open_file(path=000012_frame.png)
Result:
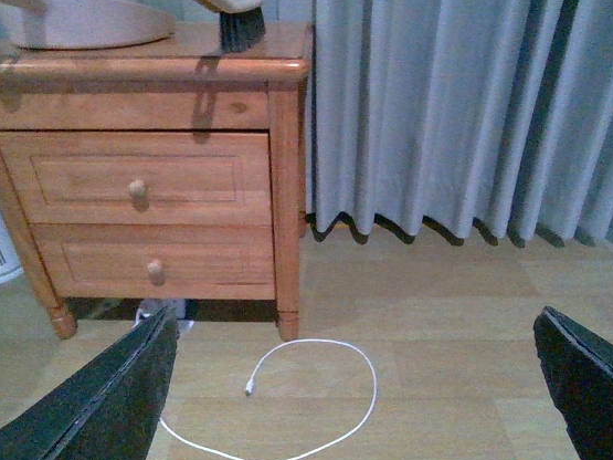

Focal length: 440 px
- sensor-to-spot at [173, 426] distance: 703 mm
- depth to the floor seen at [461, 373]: 785 mm
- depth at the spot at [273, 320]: 910 mm
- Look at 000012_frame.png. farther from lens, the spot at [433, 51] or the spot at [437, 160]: the spot at [437, 160]
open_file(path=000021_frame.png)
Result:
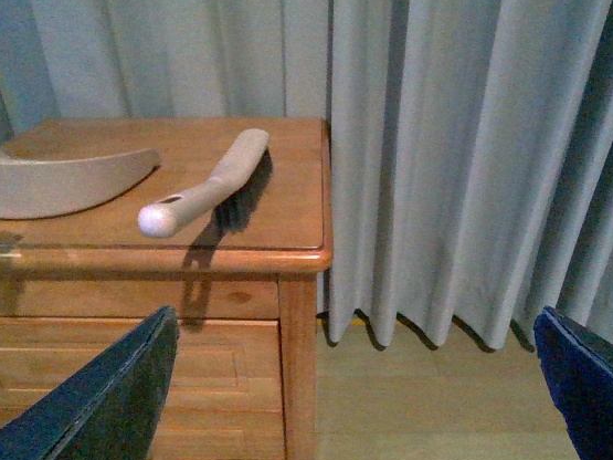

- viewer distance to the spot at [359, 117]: 721 mm
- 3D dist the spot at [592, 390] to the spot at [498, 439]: 803 mm
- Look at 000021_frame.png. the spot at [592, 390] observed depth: 81 mm
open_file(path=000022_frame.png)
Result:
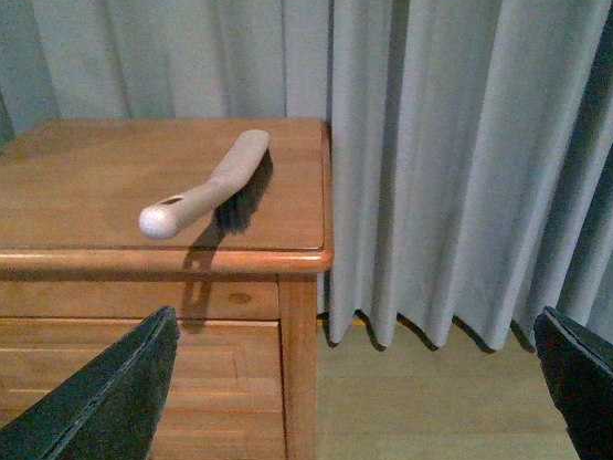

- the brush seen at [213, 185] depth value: 388 mm
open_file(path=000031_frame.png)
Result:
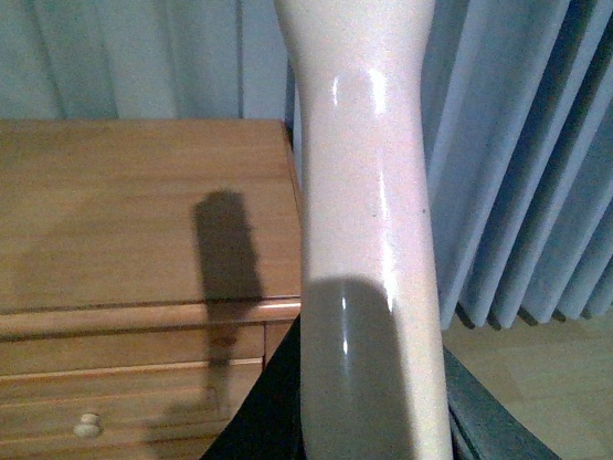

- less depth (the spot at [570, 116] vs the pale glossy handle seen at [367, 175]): the pale glossy handle seen at [367, 175]
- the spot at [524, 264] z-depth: 1007 mm
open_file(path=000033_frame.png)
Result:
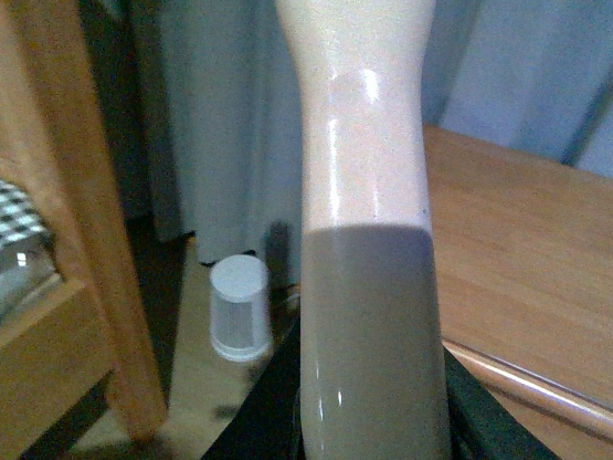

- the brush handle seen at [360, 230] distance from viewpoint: 73 mm
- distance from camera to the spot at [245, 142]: 771 mm
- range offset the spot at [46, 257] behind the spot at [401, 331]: 348 mm
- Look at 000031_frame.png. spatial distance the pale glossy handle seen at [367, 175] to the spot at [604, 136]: 951 mm
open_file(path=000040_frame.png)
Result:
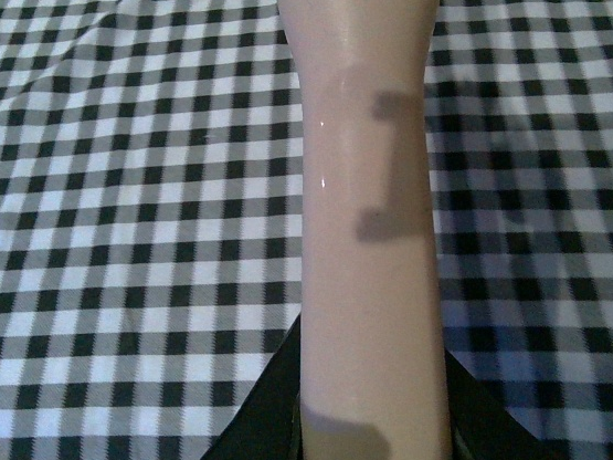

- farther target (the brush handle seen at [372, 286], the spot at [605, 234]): the spot at [605, 234]
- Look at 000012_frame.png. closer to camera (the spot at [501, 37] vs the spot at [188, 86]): the spot at [188, 86]
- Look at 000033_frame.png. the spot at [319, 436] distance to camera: 66 mm
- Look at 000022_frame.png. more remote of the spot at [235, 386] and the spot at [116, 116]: the spot at [116, 116]
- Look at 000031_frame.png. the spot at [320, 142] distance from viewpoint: 80 mm
